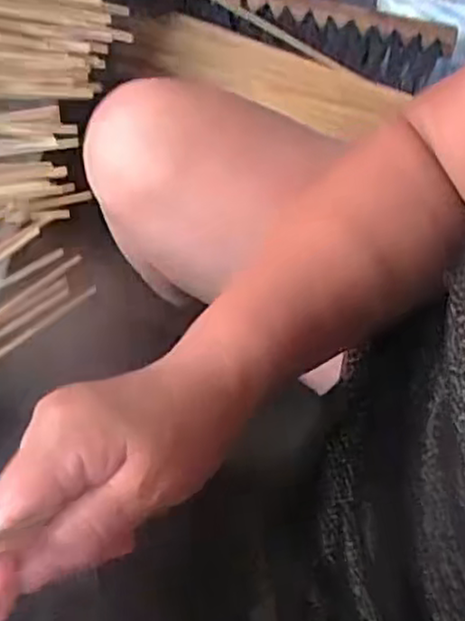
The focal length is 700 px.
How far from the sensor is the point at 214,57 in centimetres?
70.1

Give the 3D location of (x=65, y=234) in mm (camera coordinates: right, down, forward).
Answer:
(-129, -58, 578)

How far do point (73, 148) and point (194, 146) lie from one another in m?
0.216

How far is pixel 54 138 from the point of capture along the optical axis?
0.603m

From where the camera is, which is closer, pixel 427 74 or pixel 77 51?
pixel 77 51

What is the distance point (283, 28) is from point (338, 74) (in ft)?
0.238

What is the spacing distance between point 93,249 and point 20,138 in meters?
0.112

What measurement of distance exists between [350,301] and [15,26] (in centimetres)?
45.1

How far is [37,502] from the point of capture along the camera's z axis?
0.272m

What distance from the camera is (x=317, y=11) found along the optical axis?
0.717m

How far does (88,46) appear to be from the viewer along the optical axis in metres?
0.623

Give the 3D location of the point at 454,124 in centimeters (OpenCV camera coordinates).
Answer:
(12.2, -10.0, 37.5)

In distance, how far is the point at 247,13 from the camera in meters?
0.726

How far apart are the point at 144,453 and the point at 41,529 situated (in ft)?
0.155

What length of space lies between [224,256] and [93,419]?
17.7 centimetres

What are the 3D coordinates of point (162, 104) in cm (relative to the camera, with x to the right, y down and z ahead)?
(-3.9, -12.0, 42.6)

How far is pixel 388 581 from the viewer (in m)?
0.421

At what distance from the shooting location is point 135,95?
1.426 ft

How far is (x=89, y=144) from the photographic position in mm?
456
